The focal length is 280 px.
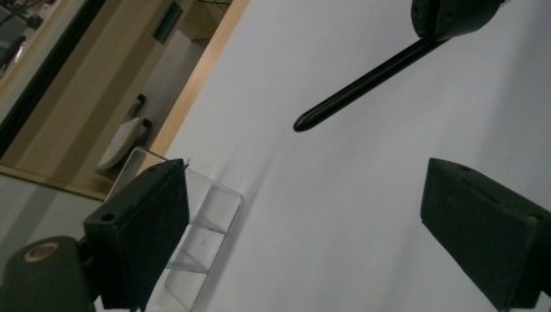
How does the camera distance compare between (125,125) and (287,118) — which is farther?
(125,125)

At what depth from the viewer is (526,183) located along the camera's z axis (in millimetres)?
171

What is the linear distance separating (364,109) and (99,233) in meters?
0.238

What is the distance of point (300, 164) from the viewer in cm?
27.4

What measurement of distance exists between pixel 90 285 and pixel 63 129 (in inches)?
55.59

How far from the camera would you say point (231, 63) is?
16.64 inches

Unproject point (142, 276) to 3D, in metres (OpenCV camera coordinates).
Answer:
(-0.033, 0.030, 0.069)

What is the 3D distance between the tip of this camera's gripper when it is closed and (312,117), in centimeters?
2.5

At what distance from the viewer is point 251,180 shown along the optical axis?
30.1 centimetres

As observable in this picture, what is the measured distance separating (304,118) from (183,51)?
7.189ft

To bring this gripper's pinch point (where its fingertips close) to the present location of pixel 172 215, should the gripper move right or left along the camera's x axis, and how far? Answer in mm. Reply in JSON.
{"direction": "left", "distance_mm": 41}

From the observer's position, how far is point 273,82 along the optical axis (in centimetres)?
34.9

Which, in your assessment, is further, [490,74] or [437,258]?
[490,74]

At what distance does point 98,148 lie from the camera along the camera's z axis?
1296 mm

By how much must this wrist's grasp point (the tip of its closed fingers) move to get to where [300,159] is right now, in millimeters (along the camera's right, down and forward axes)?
(15, -4, 163)

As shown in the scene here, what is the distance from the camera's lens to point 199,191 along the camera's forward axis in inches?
9.93

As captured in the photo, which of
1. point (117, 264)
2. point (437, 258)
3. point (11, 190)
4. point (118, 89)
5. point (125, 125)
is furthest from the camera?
point (125, 125)

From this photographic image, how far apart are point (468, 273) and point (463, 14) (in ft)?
0.315

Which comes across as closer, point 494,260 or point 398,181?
point 494,260

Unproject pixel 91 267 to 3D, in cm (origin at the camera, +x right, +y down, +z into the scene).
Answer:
(-4.0, 2.4, 6.1)

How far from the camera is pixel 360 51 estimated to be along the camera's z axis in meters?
0.290

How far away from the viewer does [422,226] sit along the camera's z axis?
0.193 m

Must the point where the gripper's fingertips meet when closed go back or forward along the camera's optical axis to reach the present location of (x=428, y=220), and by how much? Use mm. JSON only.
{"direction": "back", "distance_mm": 19}

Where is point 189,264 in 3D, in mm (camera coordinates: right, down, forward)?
(-81, 101, 261)

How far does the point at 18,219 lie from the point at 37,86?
609mm

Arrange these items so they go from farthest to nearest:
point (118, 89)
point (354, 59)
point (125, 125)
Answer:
1. point (125, 125)
2. point (118, 89)
3. point (354, 59)

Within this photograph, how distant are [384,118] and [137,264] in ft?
0.736
